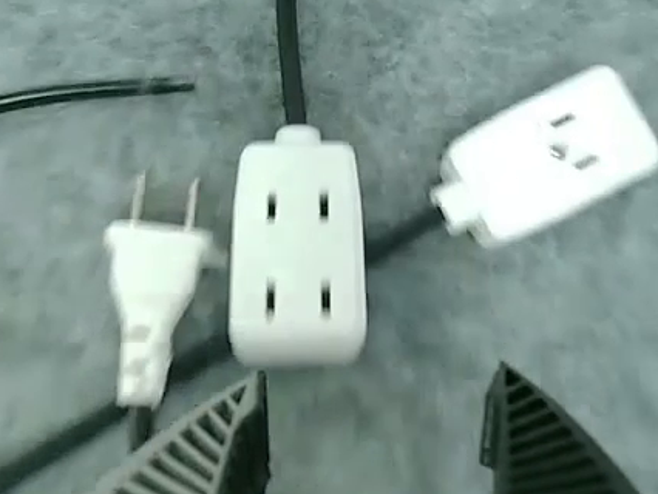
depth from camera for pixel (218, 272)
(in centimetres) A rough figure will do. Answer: 18 cm.
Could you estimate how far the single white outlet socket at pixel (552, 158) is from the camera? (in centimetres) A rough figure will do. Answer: 18 cm.
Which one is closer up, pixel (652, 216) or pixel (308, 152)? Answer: Pixel (308, 152).
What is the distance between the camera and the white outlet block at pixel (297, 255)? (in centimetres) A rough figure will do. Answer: 16 cm.
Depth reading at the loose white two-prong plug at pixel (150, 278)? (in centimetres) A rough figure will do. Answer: 16 cm.
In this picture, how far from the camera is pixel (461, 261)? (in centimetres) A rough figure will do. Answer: 19 cm.
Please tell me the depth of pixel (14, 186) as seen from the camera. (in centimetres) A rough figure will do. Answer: 17 cm.
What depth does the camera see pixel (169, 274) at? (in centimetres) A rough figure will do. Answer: 16 cm.
